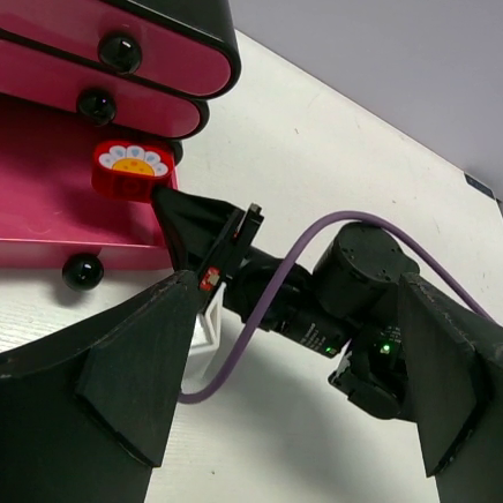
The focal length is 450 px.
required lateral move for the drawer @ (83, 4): Left.
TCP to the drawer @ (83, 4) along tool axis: 22.2 cm.
